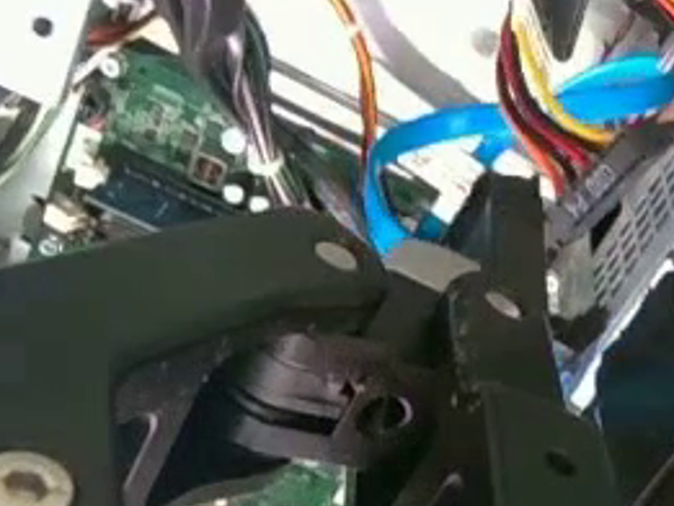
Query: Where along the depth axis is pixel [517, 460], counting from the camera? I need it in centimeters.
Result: 8.5 cm.
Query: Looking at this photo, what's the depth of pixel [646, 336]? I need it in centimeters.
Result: 13.6 cm.
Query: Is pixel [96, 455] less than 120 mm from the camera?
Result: Yes.
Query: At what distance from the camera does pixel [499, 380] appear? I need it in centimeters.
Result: 10.4 cm.
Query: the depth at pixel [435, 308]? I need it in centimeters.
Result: 11.9 cm.
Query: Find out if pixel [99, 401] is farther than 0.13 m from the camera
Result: No.
